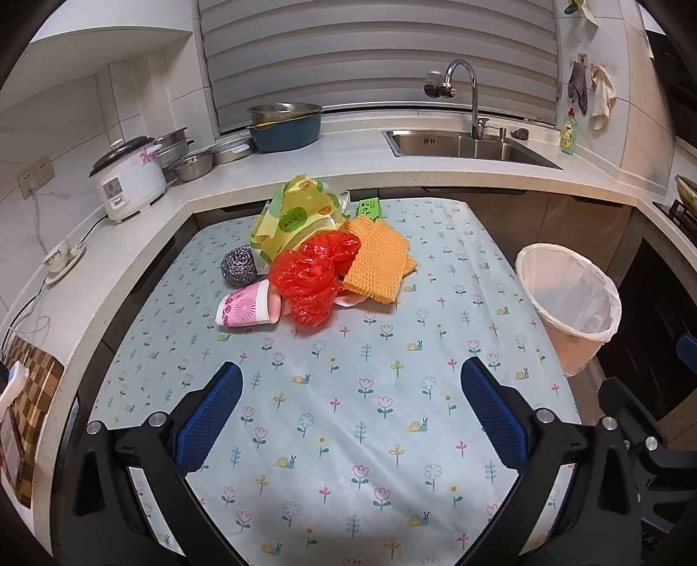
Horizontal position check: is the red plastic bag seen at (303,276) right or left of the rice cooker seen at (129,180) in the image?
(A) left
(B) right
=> B
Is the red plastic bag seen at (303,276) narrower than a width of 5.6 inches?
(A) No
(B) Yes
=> B
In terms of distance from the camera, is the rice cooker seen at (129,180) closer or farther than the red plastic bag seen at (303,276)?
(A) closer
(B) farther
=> B
